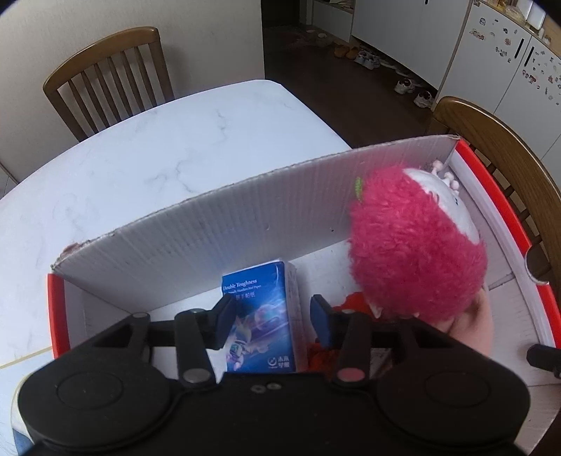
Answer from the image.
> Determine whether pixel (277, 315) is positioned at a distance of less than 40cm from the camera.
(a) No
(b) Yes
b
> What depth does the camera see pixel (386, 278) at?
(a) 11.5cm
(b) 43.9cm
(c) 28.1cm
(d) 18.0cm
a
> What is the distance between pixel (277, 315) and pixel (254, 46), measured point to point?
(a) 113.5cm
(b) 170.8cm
a
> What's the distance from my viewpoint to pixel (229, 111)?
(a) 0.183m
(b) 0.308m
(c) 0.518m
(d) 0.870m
b
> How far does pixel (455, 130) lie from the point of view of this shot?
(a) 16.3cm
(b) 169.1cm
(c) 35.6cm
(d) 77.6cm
c
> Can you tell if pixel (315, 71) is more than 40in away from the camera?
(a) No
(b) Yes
b
